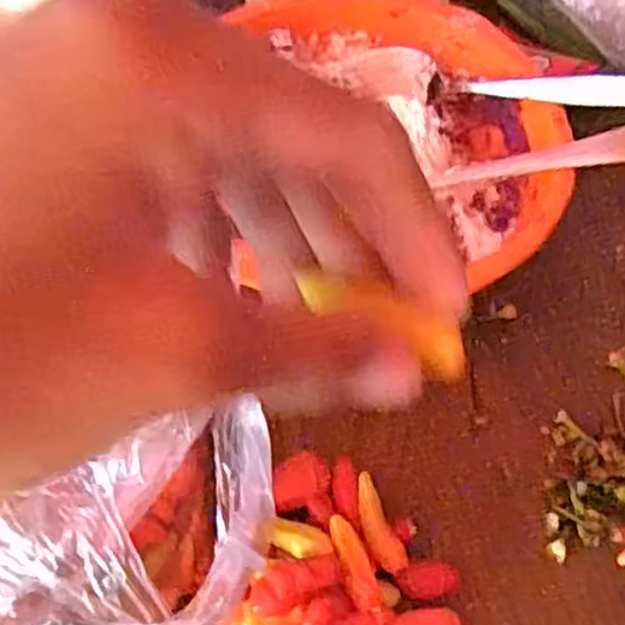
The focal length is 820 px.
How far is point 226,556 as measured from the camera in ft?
0.672

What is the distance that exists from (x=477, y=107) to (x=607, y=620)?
27.0 cm

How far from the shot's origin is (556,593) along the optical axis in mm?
331

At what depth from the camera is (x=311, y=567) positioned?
0.297 meters

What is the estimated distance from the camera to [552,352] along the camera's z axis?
393 millimetres

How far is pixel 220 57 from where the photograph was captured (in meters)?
0.115

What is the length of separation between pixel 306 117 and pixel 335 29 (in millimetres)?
362

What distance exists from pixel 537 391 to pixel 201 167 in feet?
0.966

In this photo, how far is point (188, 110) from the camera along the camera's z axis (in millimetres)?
114

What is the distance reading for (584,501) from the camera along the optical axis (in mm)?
344

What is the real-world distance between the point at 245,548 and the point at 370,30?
0.335 meters

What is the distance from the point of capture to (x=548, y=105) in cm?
41.6

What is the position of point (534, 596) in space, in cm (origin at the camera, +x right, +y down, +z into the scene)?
(9.0, 11.6, 32.9)

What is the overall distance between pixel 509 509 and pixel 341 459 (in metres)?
0.075

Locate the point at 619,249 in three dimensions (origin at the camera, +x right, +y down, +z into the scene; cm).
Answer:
(15.8, -3.2, 42.9)

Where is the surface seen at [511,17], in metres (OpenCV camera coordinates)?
(0.122, -0.181, 0.516)

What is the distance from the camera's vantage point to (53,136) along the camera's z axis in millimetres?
105

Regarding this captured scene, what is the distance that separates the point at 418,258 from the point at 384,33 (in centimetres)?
33.8
